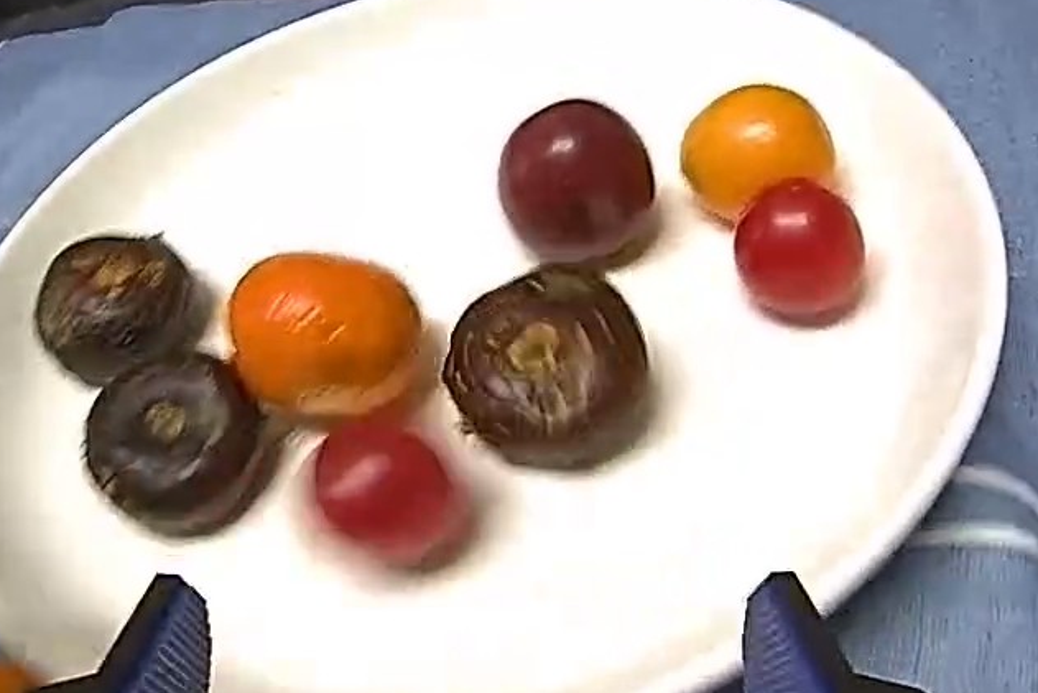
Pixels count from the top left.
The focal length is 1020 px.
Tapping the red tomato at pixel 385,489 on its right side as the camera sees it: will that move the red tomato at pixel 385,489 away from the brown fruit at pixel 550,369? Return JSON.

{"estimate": "yes"}

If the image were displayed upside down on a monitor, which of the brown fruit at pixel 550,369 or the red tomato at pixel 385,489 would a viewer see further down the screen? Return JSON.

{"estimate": "the brown fruit"}

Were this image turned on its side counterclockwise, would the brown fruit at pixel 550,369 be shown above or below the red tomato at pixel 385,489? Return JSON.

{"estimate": "above"}

